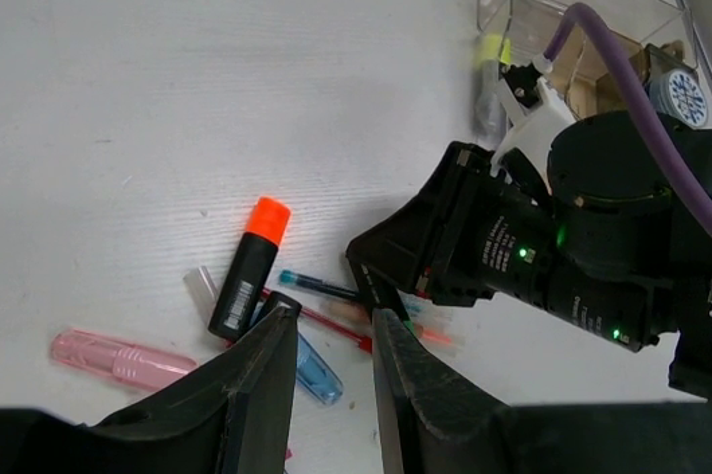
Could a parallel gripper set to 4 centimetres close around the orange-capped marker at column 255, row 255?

yes

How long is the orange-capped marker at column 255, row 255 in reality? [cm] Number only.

10.4

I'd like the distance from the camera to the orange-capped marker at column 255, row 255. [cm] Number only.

35.6

